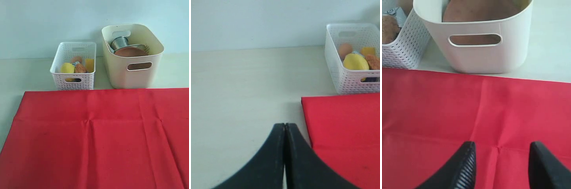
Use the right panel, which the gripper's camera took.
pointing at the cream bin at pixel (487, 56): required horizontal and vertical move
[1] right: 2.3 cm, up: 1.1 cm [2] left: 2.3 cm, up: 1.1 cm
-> [2]
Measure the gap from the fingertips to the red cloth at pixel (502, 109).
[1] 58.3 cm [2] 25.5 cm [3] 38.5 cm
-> [2]
